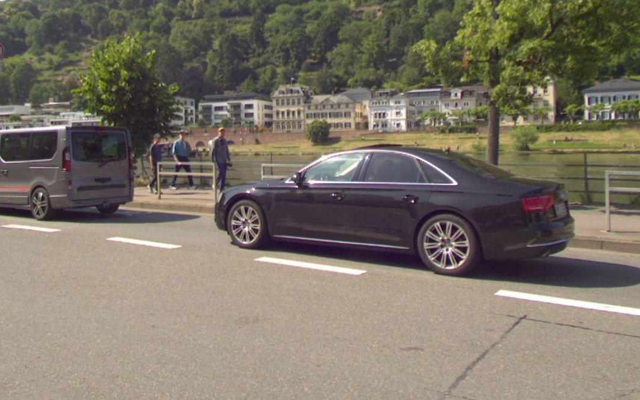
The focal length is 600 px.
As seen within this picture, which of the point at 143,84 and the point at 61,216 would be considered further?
the point at 143,84

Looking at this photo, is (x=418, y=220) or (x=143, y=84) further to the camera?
(x=143, y=84)

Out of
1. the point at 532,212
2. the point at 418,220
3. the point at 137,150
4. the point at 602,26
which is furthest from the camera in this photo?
the point at 137,150

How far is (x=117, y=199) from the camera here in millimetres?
12311

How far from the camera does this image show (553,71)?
11687 millimetres

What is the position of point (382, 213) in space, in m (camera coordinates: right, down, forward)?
(0.74, 0.15, 7.58)

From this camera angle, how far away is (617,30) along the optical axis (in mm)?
12078

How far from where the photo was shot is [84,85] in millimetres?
18285

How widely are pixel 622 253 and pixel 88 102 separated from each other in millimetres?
15079

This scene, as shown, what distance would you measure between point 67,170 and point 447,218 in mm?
7700

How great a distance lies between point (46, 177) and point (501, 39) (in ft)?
31.2

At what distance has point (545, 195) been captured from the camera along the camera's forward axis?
22.7 ft

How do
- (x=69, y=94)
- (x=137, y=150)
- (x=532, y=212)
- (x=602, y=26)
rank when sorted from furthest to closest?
(x=69, y=94)
(x=137, y=150)
(x=602, y=26)
(x=532, y=212)

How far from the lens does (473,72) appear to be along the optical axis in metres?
13.2

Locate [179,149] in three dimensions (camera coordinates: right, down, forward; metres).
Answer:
(-4.13, -1.41, 17.38)

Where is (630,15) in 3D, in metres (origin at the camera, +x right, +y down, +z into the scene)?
(5.64, -3.31, 11.44)

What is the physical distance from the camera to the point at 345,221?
788 cm

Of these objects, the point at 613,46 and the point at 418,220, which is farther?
the point at 613,46

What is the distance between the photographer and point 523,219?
269 inches

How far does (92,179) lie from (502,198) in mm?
8116

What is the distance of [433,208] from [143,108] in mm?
13362

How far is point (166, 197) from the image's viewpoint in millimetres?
16225

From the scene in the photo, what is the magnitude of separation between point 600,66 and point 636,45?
3.73 ft
